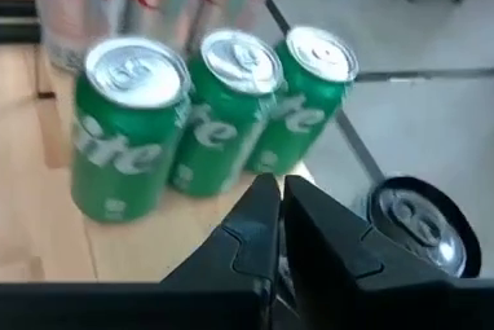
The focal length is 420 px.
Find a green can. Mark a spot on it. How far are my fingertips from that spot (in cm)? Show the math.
Where the fingertips would meet: at (290, 194), depth ≈ 10.9 cm
Green can: at (132, 104), depth ≈ 21.1 cm
Ahead = object depth - fingertip depth = 21.1 - 10.9 = 10.2 cm
Right of the fingertips ≈ -6.9 cm
Down from the fingertips ≈ -2.8 cm
Straight-line distance = √(ahead² + right² + down²) = √(10.2² + (-6.9)² + (-2.8)²) = 12.6 cm
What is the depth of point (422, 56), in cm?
255.2
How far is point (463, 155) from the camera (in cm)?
206.8
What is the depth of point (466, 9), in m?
3.212
